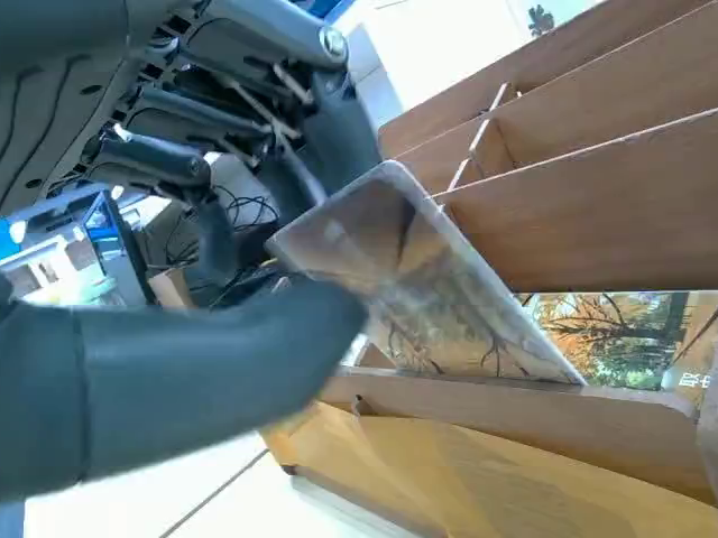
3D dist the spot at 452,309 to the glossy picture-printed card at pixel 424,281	8 mm.
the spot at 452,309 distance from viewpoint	98 mm.
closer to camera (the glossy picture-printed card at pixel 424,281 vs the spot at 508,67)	The glossy picture-printed card at pixel 424,281.
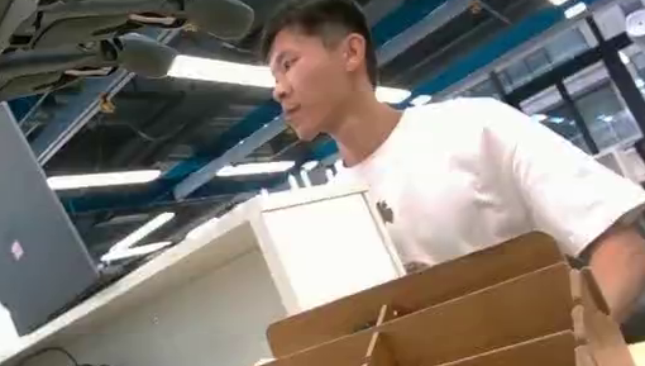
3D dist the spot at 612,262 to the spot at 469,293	523 mm.
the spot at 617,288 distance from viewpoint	701 mm.
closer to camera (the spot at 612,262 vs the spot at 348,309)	The spot at 348,309.
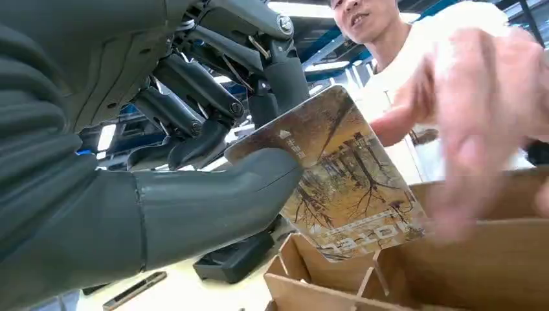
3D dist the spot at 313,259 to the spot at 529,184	163 mm.
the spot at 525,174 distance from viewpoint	145 mm.
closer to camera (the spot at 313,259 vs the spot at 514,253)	The spot at 514,253.
